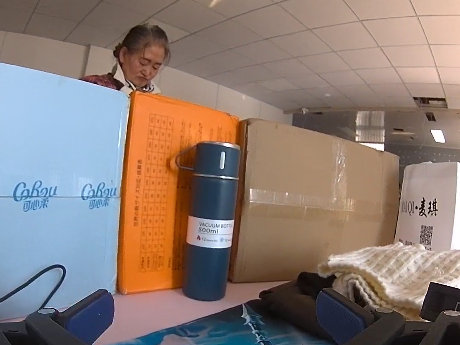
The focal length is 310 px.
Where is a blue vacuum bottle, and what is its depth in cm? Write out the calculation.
Pixel: (216, 159)
Opposite edges: (197, 299), (210, 142)
Apparent size = √((210 - 197)² + (299 - 142)²) = 158 px
Actual size ≈ 22.5 cm
Depth = focal length · actual size / apparent size = 310 · 22.5 / 158 = 44.1 cm
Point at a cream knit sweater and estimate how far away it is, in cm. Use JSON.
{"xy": [408, 268], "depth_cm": 34.9}
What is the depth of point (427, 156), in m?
4.84
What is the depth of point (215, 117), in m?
0.49
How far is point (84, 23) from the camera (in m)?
2.93
